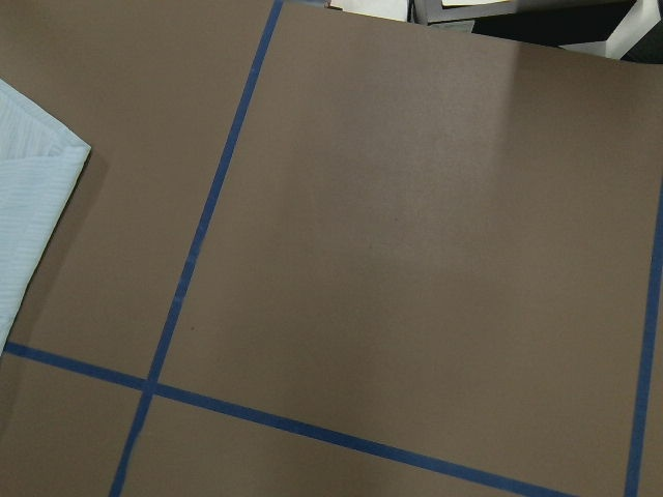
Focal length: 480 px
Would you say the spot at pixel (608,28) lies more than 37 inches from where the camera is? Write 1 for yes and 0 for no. 0
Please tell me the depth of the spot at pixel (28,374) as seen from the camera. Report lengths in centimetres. 42.3 centimetres
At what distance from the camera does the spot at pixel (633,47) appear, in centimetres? 53.2 centimetres
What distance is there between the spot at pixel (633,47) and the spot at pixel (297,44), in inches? 14.7 inches
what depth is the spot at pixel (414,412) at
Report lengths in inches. 15.6 inches
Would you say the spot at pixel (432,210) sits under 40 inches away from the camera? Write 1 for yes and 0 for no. 1
